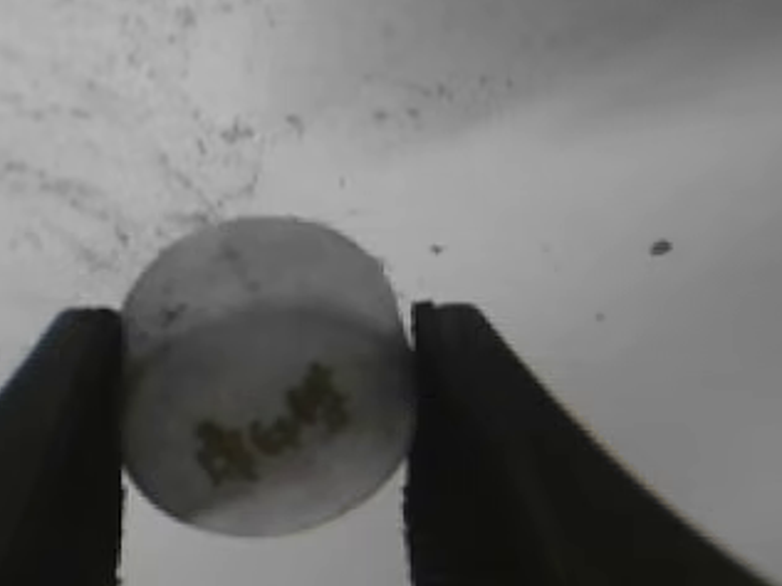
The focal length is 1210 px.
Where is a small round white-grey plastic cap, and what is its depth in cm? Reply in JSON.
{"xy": [270, 406], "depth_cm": 11.4}
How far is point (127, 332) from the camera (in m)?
0.116
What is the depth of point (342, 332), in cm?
11.3
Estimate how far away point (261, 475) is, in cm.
11.7
